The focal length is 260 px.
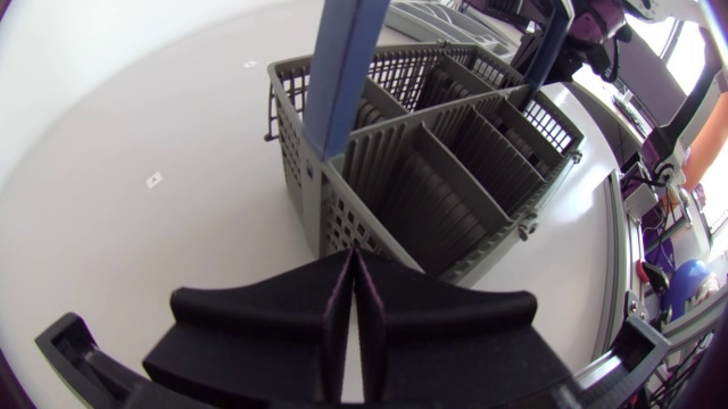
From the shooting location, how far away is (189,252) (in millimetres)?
177

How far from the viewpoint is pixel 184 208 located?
0.652 ft

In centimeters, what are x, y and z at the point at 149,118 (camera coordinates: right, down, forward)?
(-27.4, -9.0, 25.9)

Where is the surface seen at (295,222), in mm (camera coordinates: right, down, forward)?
(-48, 31, 210)

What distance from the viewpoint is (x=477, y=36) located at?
0.49 metres

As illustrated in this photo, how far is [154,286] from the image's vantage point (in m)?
0.15

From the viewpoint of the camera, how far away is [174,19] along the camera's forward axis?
375 mm

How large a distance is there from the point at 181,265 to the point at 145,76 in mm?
379

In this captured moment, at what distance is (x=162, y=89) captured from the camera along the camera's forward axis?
298 millimetres

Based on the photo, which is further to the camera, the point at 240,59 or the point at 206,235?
the point at 240,59

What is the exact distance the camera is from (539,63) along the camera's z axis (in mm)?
173

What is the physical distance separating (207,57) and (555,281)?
1.960 ft

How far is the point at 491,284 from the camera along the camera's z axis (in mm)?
196

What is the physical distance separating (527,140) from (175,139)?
357 mm

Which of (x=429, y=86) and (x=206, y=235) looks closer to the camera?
(x=206, y=235)

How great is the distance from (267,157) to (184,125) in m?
0.13

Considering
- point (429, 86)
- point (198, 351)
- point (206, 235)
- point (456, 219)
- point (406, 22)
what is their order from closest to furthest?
point (198, 351), point (456, 219), point (206, 235), point (429, 86), point (406, 22)
